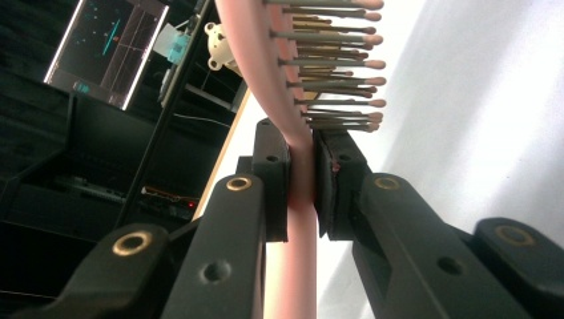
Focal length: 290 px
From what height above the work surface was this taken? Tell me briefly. The camera is 5.0 inches above the work surface.
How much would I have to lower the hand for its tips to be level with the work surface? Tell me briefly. To bring its tips level with the work surface, the hand must descend 2.9 inches.
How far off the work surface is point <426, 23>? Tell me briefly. Point <426, 23> is 0.0 inches above the work surface.
